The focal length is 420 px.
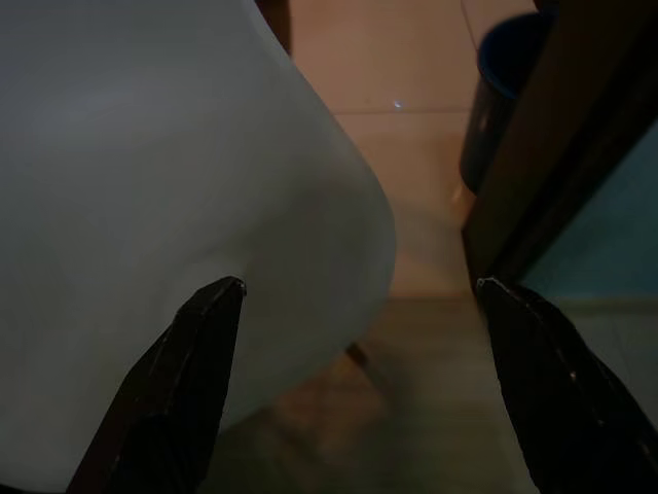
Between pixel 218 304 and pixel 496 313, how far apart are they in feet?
0.222

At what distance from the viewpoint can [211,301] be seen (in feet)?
0.303

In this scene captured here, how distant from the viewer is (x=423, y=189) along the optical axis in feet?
3.166

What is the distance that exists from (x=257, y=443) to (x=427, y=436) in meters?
0.327

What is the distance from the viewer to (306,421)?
0.817m

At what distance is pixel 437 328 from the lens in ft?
2.757

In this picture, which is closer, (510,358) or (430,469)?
(510,358)

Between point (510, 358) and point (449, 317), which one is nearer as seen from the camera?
point (510, 358)

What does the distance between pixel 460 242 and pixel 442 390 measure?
0.992ft

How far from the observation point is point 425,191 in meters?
0.962

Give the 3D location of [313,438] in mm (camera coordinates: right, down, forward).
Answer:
(-37, 372, 806)

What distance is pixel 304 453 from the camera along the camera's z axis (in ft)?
2.622

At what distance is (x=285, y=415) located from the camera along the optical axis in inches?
32.49

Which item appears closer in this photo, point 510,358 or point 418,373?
point 510,358

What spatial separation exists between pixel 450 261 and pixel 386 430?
359 mm

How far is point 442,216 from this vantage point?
3.029ft

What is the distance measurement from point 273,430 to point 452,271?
1.572ft

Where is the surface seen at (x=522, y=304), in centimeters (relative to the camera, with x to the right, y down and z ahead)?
(4.3, 1.3, 9.4)

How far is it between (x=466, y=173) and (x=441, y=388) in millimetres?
452

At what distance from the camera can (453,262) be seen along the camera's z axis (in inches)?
34.30

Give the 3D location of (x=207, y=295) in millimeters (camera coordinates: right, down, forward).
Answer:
(-28, 11, 95)
